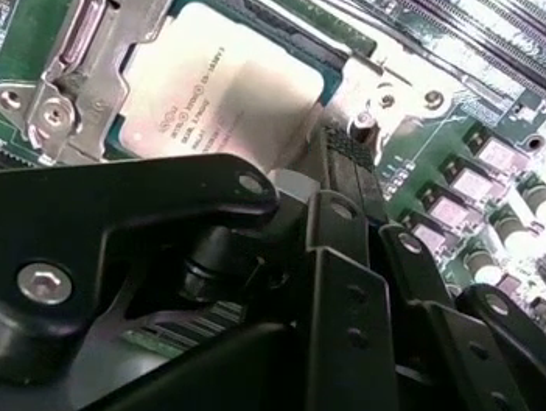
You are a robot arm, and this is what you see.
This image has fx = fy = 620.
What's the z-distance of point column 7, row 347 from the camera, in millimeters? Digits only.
70
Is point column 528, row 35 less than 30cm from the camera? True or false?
True.
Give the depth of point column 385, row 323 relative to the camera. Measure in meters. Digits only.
0.090
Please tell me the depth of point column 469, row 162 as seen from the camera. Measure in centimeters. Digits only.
16.7
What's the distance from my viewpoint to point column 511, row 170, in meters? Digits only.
0.169
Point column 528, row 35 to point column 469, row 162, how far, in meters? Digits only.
0.036
